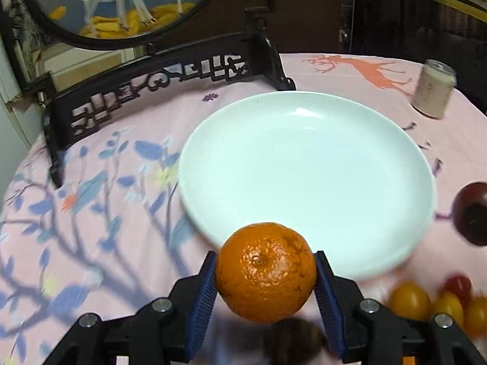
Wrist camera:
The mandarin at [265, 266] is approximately 4 cm in width.
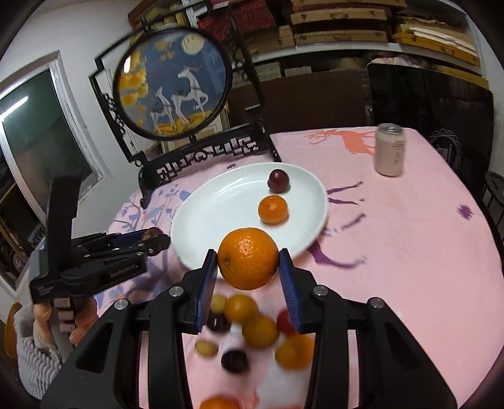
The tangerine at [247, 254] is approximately 4 cm in width.
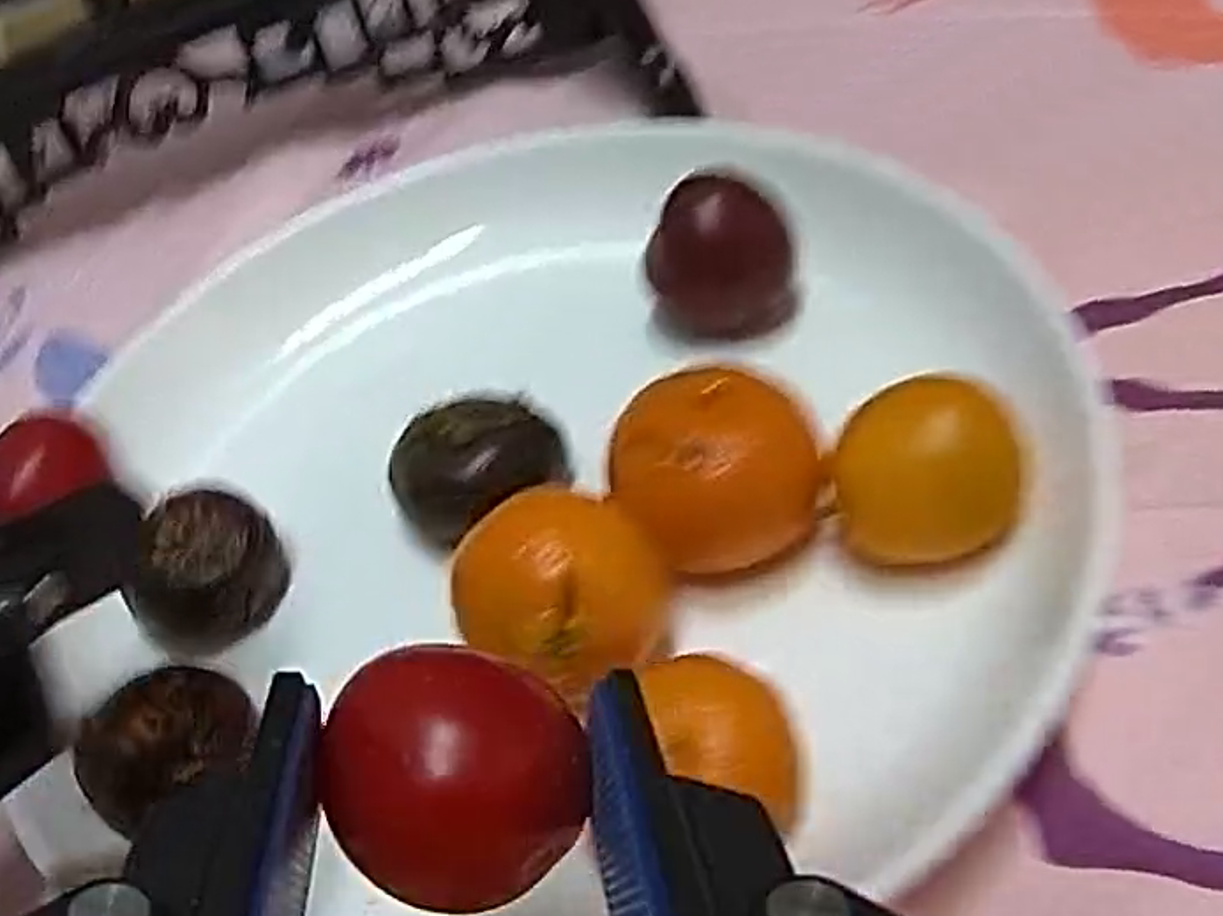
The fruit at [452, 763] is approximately 3 cm in width.
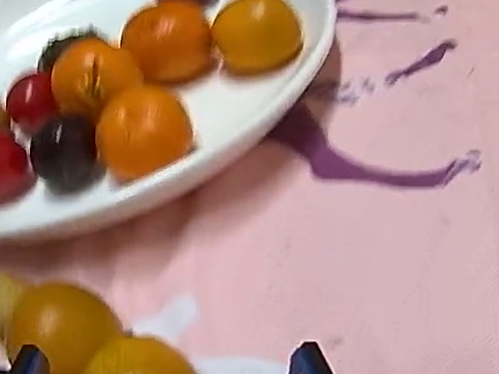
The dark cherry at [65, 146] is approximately 3 cm in width.
